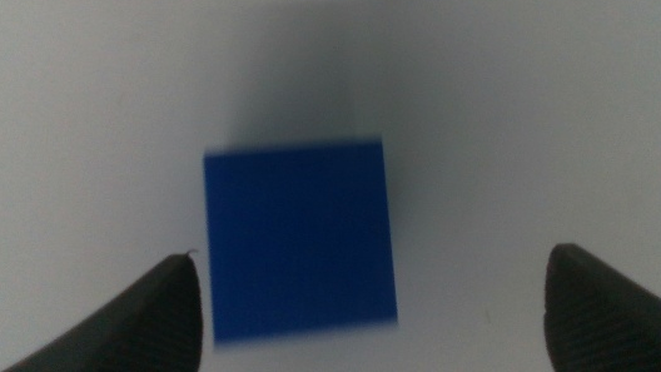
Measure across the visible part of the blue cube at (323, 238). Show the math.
Real size ≈ 5.1 cm
Endpoints: (208, 249), (389, 233)
Size in the image = √((389 − 208)² + (249 − 233)²) = 182 px
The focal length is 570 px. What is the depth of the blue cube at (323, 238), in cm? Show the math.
Distance from the camera = focal length × real size ÷ size in the image = 570 × 5.1 ÷ 182 = 16.0 cm
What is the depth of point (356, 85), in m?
0.214
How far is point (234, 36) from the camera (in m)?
0.209
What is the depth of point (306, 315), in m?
0.158
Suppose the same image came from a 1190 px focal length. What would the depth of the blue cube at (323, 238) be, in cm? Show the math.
Distance from the camera = focal length × real size ÷ size in the image = 1190 × 5.1 ÷ 182 = 33.3 cm
